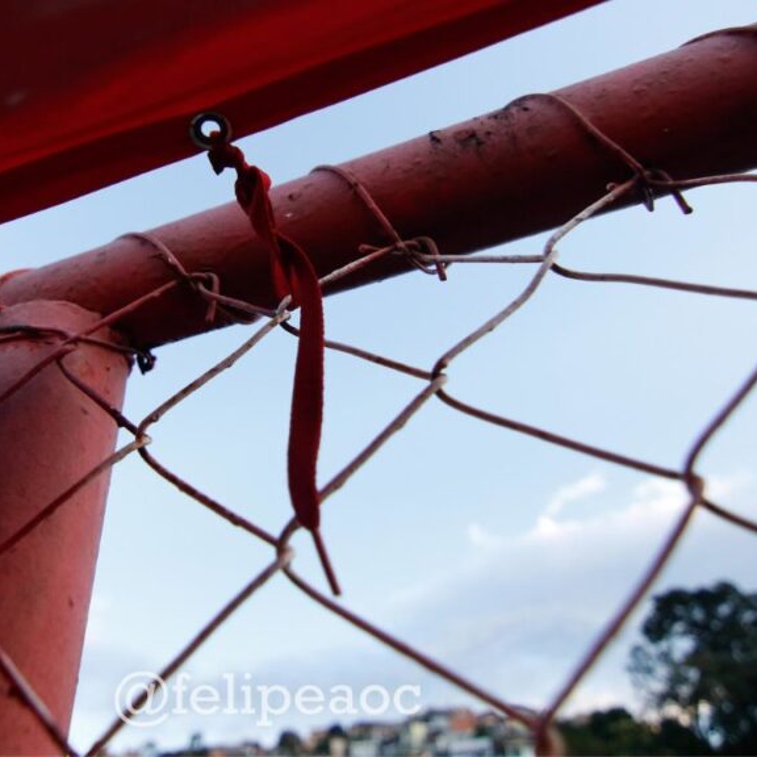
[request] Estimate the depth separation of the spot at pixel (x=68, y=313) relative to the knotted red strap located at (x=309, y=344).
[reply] 0.185 m
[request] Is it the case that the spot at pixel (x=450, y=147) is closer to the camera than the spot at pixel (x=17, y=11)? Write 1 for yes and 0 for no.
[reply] 0
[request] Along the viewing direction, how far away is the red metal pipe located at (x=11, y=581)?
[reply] 0.367 m
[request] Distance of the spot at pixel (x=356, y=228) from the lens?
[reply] 0.455 m
